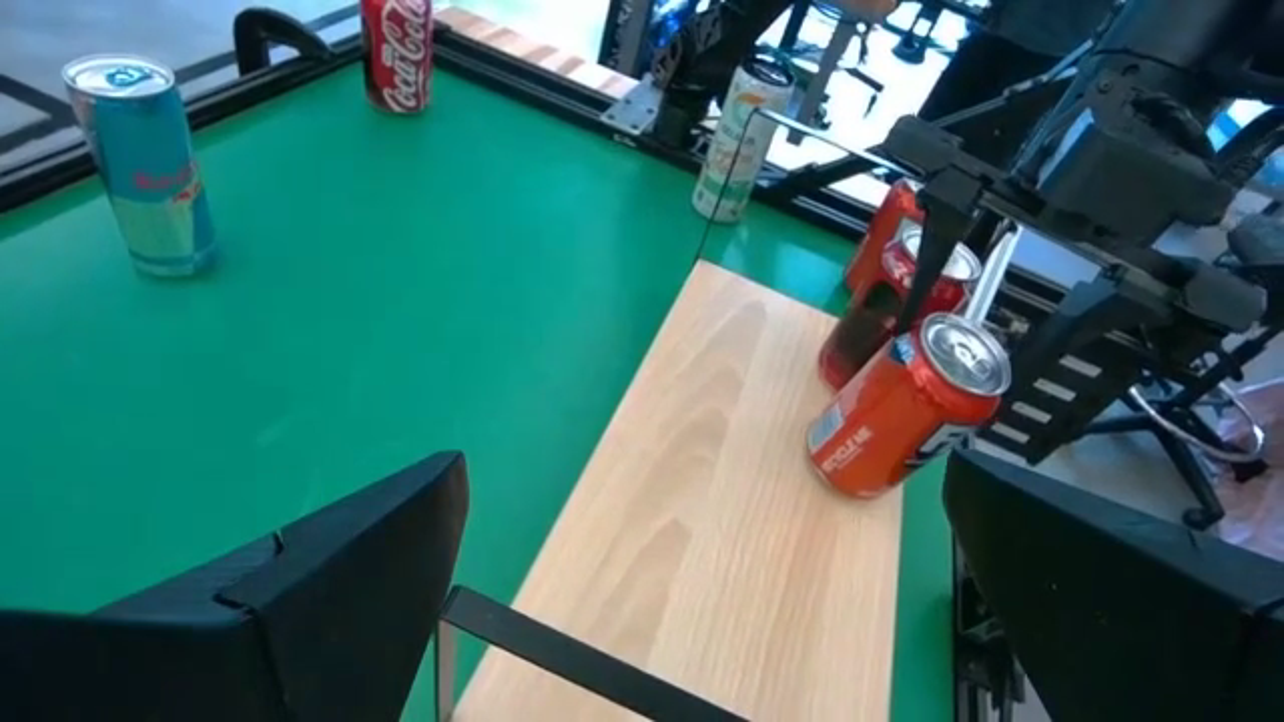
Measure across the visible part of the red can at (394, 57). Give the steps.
Actual span ≈ 6.8 cm
Edges: (364, 57), (430, 57)
Apparent span = 430 − 364 = 66 px
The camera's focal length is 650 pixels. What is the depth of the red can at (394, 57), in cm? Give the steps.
Distance from the camera = focal length × actual span ÷ apparent span = 650 × 6.8 ÷ 66 = 67.0 cm
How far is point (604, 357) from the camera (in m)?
0.510
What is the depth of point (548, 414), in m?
0.458
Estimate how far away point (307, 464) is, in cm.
38.7
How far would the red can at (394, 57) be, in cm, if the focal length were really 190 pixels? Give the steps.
Distance from the camera = focal length × actual span ÷ apparent span = 190 × 6.8 ÷ 66 = 19.6 cm
